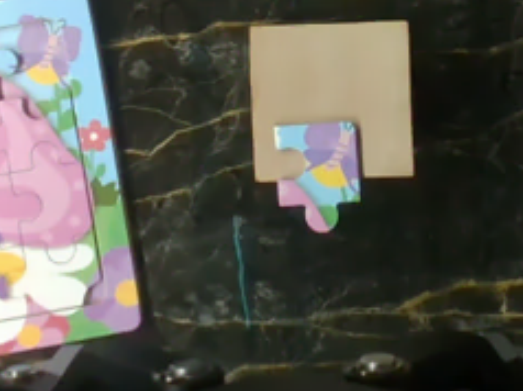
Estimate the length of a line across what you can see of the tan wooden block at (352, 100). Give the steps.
True span: about 5.7 cm
Edge pixels: (251, 104), (409, 98)
Span in pixels = sqrt((409 - 251)^2 + (104 - 98)^2) = 158 px
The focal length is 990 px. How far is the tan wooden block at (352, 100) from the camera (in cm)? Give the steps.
Distance from the camera = focal length * true span / span in pixels = 990 * 5.7 / 158 = 35.7 cm
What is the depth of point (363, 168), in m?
0.359
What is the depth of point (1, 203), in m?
0.412
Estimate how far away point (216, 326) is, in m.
0.417
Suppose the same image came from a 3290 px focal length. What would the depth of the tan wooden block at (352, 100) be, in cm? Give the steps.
Distance from the camera = focal length * true span / span in pixels = 3290 * 5.7 / 158 = 118.7 cm
